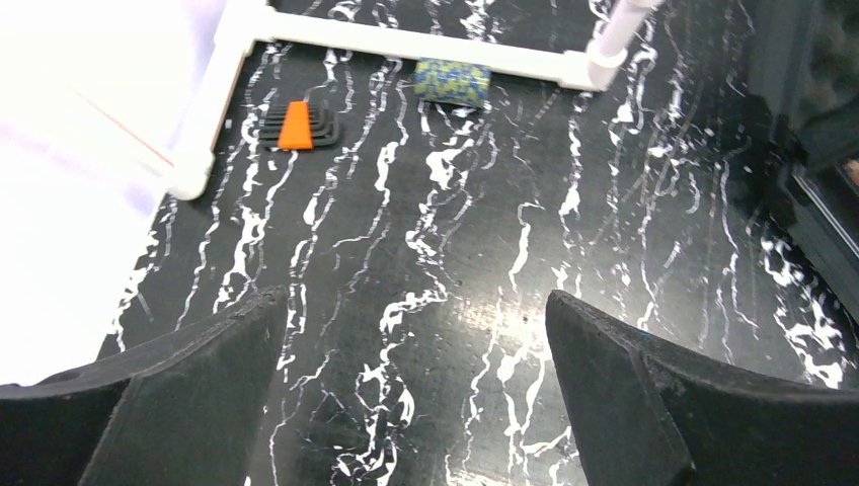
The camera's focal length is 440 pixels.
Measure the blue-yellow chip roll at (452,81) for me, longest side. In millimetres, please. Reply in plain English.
Around 69 mm long.

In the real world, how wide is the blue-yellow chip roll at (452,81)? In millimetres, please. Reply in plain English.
The blue-yellow chip roll at (452,81): about 37 mm.

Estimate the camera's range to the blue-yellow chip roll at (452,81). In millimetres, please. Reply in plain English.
Roughly 403 mm from the viewpoint.

